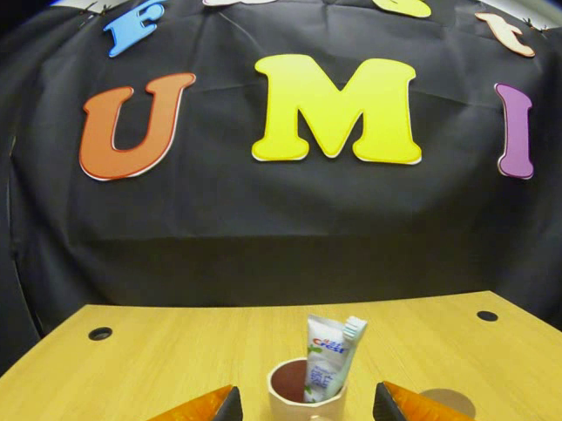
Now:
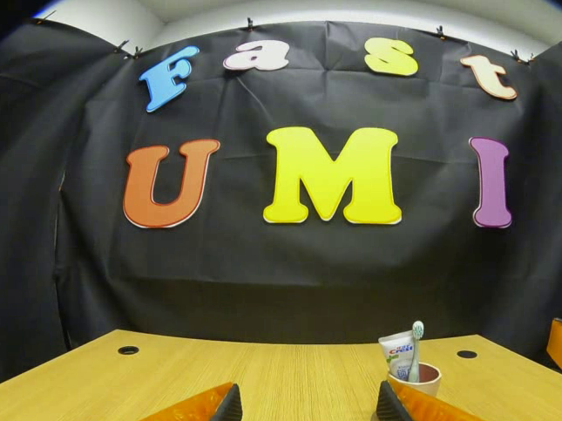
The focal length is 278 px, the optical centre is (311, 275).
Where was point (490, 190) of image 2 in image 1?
[514, 138]
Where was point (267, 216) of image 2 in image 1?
[257, 153]
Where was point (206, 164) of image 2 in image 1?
[179, 99]
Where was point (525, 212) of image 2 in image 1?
[544, 167]
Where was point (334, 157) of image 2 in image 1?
[340, 86]
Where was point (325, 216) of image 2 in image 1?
[330, 152]
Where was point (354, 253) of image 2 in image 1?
[366, 196]
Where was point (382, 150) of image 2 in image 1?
[399, 82]
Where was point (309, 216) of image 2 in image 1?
[310, 152]
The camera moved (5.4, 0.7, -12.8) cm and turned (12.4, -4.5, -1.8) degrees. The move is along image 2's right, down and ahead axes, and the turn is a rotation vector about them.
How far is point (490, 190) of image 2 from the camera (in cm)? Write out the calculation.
Match in image 1: (514, 138)
Lens distortion: too large to triangulate
Estimated depth ≈ 63.9 cm
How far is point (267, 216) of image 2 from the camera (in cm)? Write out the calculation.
Match in image 1: (257, 153)
Lens distortion: too large to triangulate
Estimated depth ≈ 68.4 cm
